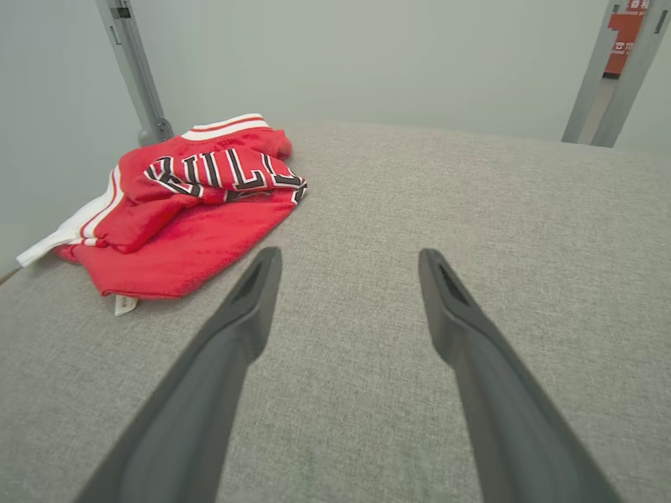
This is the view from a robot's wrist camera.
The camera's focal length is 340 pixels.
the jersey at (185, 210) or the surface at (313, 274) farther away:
The jersey at (185, 210)
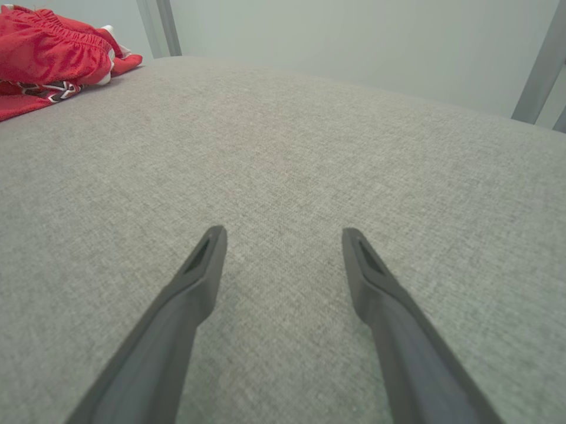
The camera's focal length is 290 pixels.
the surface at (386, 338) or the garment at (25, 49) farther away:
The garment at (25, 49)
